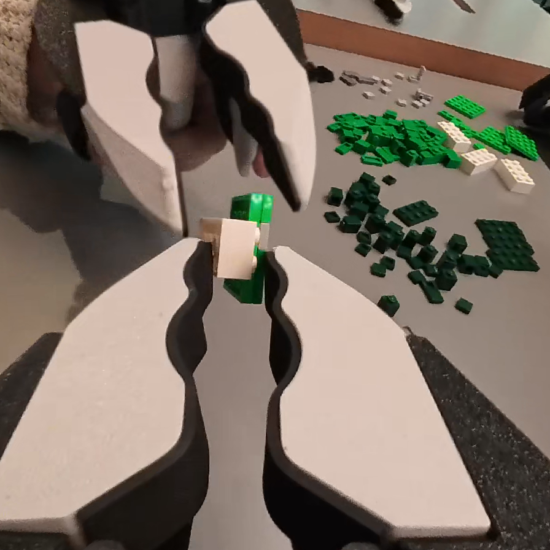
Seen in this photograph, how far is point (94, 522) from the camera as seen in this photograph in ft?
0.20

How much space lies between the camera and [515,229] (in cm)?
36.7

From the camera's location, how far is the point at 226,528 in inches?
6.93

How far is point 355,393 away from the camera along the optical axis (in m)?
0.08

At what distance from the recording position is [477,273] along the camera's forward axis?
324 mm

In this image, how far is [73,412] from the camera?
0.245 feet

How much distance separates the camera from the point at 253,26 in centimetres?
19.2
